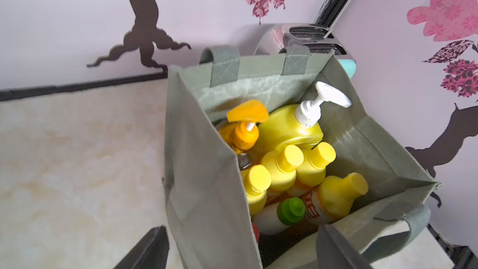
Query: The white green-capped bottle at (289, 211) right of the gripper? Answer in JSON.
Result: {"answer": true}
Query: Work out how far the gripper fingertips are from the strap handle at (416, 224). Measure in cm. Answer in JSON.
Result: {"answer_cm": 20.1}
